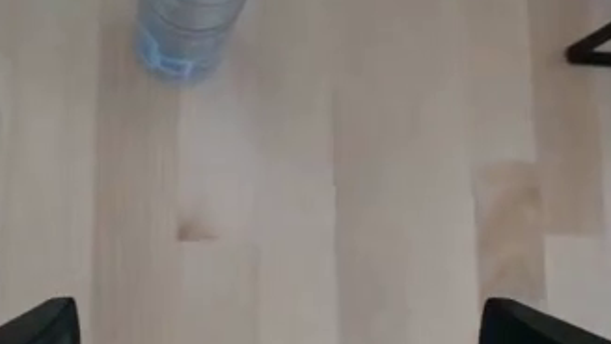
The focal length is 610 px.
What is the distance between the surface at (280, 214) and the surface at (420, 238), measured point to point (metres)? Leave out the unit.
0.089
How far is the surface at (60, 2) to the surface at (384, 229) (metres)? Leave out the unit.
0.234
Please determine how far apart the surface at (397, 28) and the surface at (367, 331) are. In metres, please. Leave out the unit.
0.193
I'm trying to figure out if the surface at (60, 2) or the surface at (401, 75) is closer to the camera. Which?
surface at (60, 2)
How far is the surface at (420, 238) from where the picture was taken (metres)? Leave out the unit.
0.382
